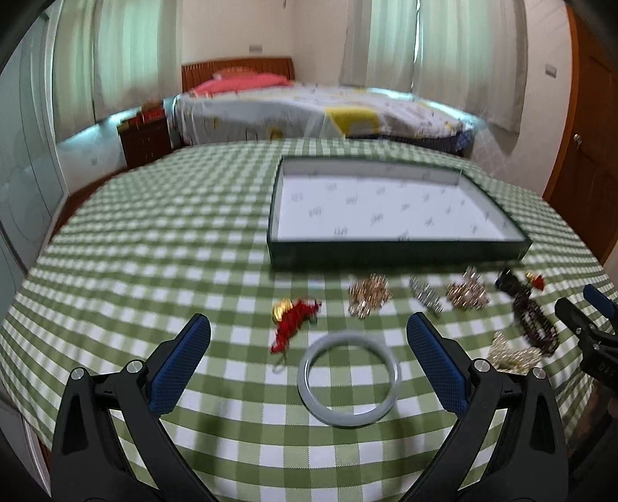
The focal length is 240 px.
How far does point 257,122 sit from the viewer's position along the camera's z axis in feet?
2.647

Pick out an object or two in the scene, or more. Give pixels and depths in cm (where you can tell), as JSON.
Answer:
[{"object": "dark green tray", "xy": [398, 253], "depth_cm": 20.8}, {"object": "pale jade bangle", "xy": [348, 380]}, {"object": "red tassel charm", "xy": [296, 319], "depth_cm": 16.9}]

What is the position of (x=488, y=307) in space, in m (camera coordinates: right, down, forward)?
(0.176, 0.058, 0.181)

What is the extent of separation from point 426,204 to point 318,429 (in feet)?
1.040

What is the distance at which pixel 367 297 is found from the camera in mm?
191

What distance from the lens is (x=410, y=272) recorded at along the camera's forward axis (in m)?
0.216

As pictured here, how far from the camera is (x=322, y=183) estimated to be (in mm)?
351

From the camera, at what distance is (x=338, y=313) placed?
0.183 m

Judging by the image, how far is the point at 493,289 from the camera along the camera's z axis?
19.7 centimetres

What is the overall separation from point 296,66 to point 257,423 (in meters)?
3.212

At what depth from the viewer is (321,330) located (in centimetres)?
17.1

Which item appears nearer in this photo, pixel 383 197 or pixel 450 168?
pixel 383 197

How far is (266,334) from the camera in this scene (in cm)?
16.7

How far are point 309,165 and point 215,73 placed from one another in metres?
2.419

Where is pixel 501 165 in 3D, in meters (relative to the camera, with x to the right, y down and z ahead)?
(1.410, -0.614, 1.237)

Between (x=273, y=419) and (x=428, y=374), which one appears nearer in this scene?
(x=428, y=374)

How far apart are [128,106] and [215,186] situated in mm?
2223

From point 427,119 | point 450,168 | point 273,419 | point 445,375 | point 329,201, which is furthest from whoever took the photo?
point 427,119
